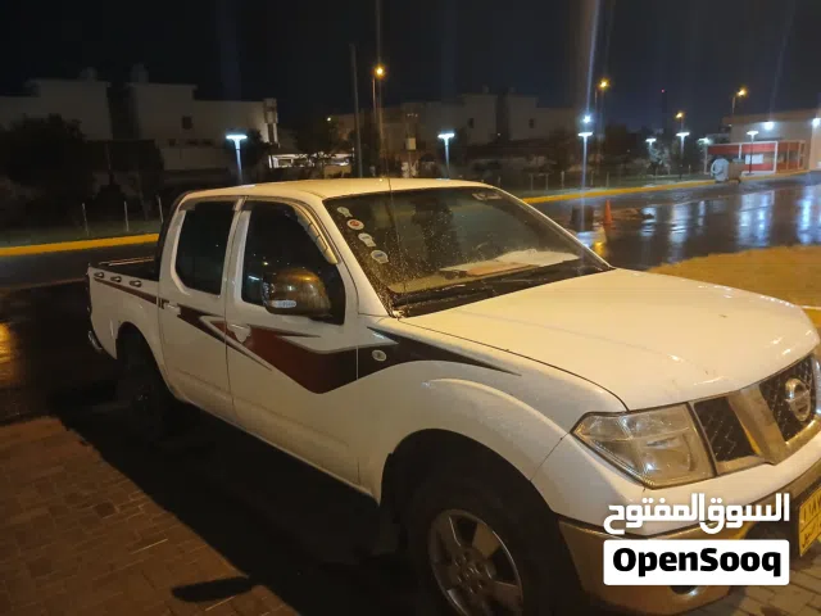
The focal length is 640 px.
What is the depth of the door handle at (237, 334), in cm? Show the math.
Edge pixels: (227, 333), (252, 333)
Real size ~ 11.8 cm
Size in the image = 252 - 227 = 25 px
Distance = focal length * real size / size in the image = 640 * 11.8 / 25 = 302.1 cm
